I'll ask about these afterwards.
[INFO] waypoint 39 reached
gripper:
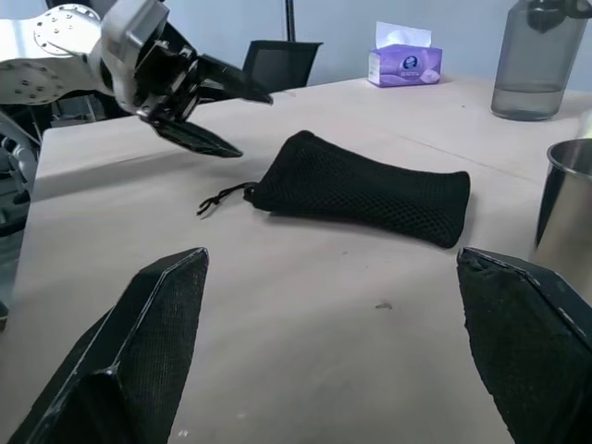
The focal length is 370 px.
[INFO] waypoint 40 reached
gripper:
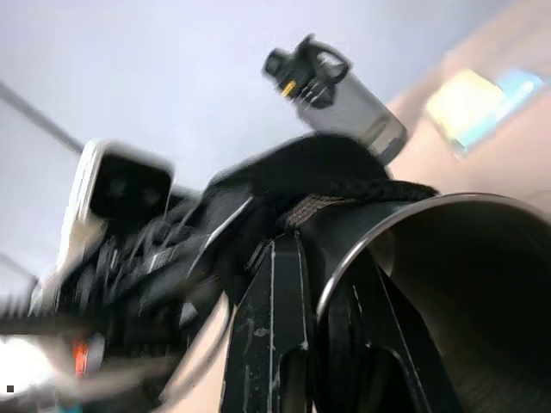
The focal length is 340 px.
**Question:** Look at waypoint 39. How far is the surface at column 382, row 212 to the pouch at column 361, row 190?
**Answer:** Around 2.6 cm.

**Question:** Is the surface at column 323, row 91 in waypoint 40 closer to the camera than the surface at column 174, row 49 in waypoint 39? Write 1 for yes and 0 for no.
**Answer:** 0

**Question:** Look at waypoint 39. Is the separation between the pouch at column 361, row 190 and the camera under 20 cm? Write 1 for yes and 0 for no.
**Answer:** 0

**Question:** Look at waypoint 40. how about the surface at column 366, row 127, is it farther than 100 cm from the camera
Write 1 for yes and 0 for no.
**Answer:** 0

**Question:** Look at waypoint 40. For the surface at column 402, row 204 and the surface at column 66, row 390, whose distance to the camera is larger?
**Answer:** The surface at column 66, row 390.

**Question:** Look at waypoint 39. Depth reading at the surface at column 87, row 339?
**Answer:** Around 6.2 cm.

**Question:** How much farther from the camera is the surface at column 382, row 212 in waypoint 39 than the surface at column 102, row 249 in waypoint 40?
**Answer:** 9.3 cm.

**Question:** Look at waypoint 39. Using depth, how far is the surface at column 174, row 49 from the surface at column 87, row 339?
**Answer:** Around 27.1 cm.

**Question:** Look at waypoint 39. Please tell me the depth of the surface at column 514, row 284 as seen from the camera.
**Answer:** Around 7.4 cm.

